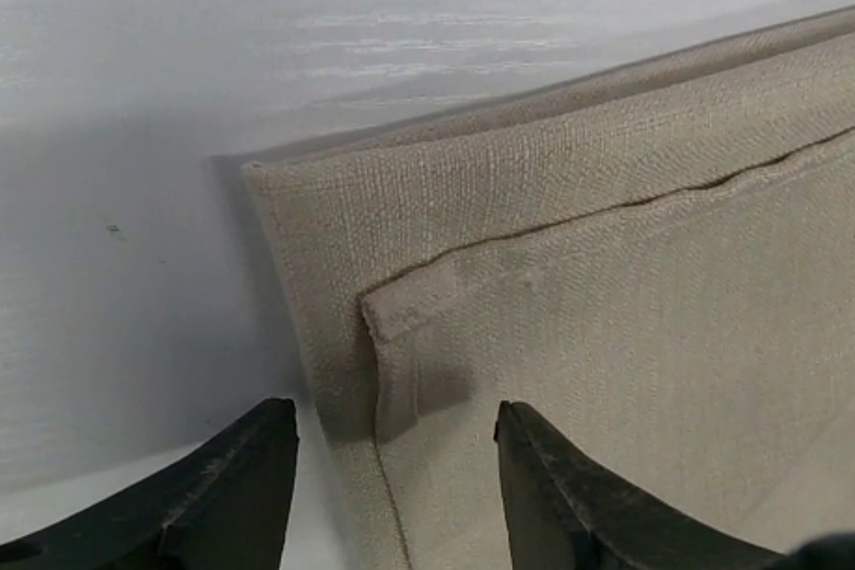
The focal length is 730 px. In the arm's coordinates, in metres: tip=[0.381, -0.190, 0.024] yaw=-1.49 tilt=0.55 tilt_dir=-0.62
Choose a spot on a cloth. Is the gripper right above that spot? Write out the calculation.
Cloth: pixel (731, 252)
Where the gripper would land: (387, 399)
Error right in the picture: about 0.088 m
Error up in the picture: about 0.019 m
Picture right, in the arm's axes = (cos(yaw), sin(yaw)) = (cos(-1.49), sin(-1.49)) = (0.081, -0.997)
Picture up, in the arm's axes = (-sin(yaw), cos(yaw)) = (0.997, 0.081)
Move = error right * picture right + error up * picture up = 0.088 * (0.081, -0.997) + 0.019 * (0.997, 0.081) = (0.026, -0.086) m
Goal = tip + move = (0.381, -0.190) + (0.026, -0.086) = (0.407, -0.276) m
Length of the move = sqrt(0.026^2 + (-0.086)^2) = 0.090 m
Lined up (within 0.02 m)? 0.090 >= 0.02, so no
